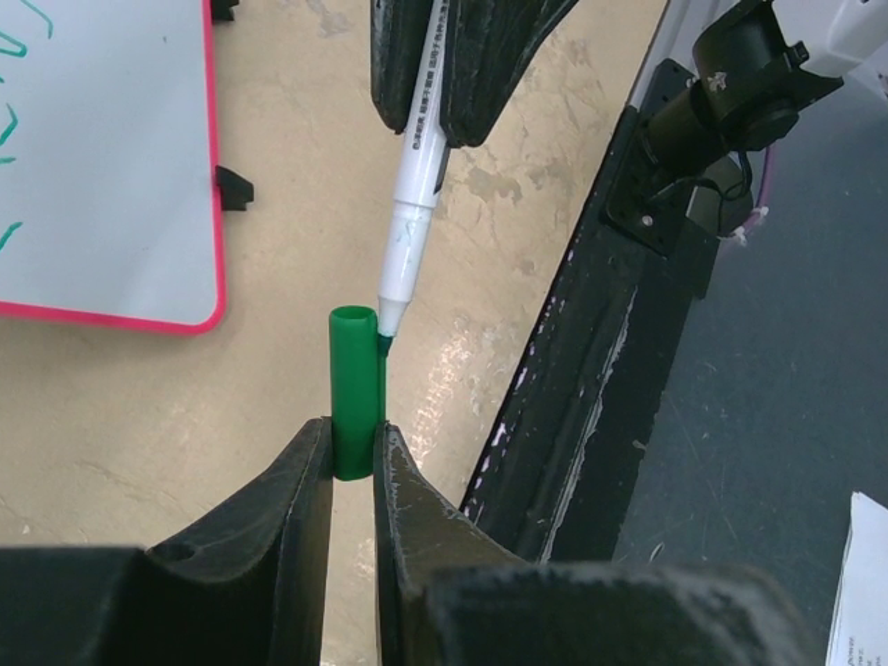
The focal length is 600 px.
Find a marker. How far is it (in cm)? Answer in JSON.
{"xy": [426, 151], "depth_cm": 12.0}
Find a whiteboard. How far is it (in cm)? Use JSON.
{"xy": [2, 121], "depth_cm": 27.8}
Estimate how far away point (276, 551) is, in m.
0.073
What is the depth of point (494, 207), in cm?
46.4
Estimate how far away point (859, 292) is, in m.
0.552
